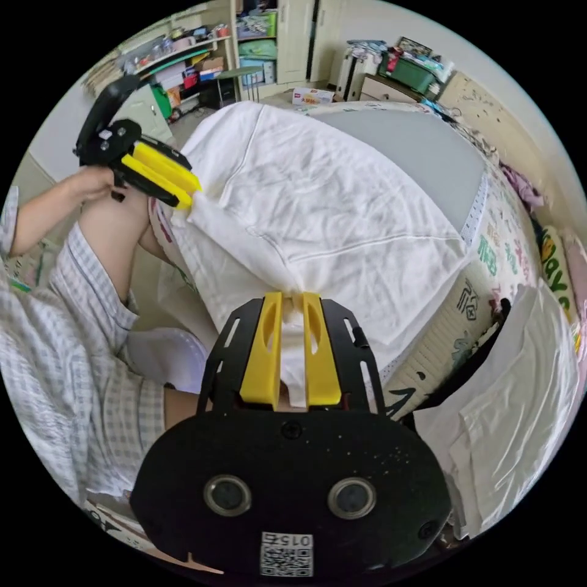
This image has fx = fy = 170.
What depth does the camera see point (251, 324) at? 9.0 centimeters.
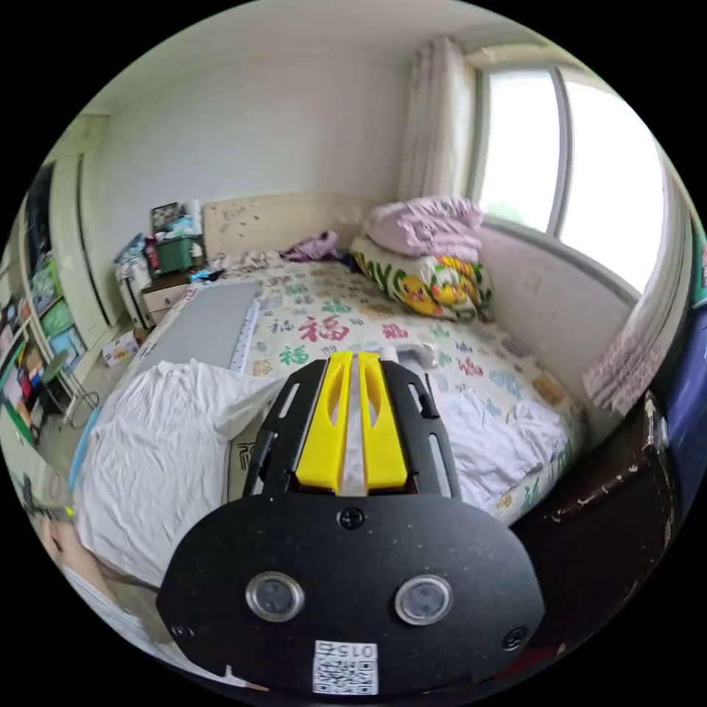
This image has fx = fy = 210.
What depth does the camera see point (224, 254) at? 159.8 centimeters.
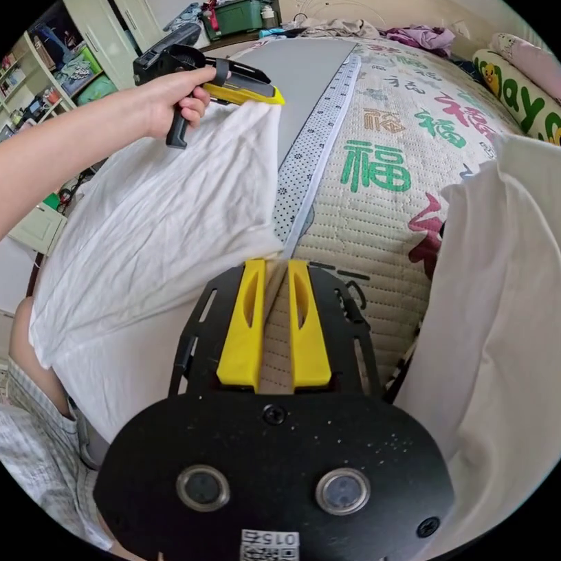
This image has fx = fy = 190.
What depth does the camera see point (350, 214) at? 20.9 centimeters.
